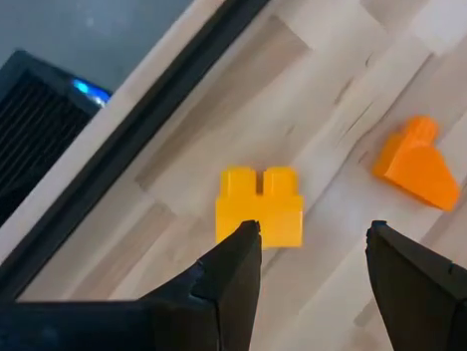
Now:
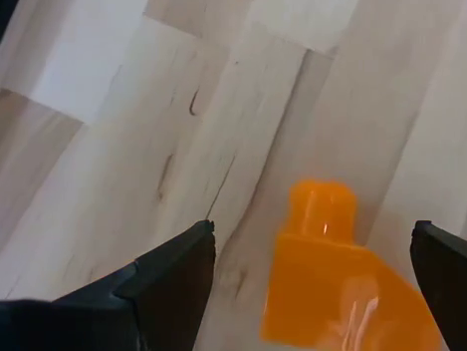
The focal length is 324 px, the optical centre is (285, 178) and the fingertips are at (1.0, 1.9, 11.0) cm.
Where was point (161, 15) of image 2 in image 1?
[367, 5]
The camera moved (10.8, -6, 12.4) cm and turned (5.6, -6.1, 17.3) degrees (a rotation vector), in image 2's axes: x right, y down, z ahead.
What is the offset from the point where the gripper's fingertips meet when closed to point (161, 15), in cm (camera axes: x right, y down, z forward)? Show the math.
In image 1: (367, 5)
Lens distortion: small
Without the rotation = (367, 5) rotated by (-5.6, 6.1, -17.3) degrees = (349, 19)
Disparity in x = 349 - 161 = 188 px
Pixels from centre = 349 - 285 = 64 px
Depth = (focal length · move right - pixels from centre · move ahead) / disparity = (324 · 10.8 - 64 · 12.4) / 188 = (3499.2 - 793.6) / 188 = 2705.6 / 188 = 14.4 cm
Right of the camera = (x - centre x) · depth / focal length = (161 - 285) · 14.4 / 324 = -5.5 cm
Down from the camera = (y - centre y) · depth / focal length = (15 - 178) · 14.4 / 324 = -7.2 cm
Offset = (right, down, depth) - fingertips = (-5.5, -7.2, 14.4) - (1.0, 1.9, 11.0) = (-6.5, -9.1, 3.4) cm
Between the fingers? no
